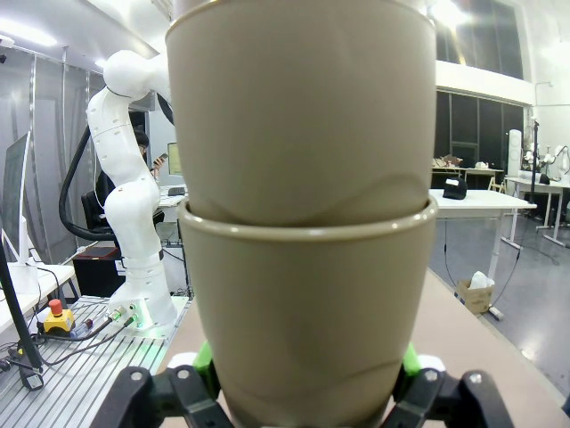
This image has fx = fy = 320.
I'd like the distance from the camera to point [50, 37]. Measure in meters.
Roughly 2.295 m from the viewpoint.
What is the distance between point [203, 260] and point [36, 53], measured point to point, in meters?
It comes to 4.003 m.
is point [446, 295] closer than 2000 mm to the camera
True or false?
true
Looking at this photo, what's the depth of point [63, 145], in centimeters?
335.3 cm or so.
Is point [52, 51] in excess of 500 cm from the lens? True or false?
false
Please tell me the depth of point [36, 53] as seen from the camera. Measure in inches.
Looks like 92.1 in.
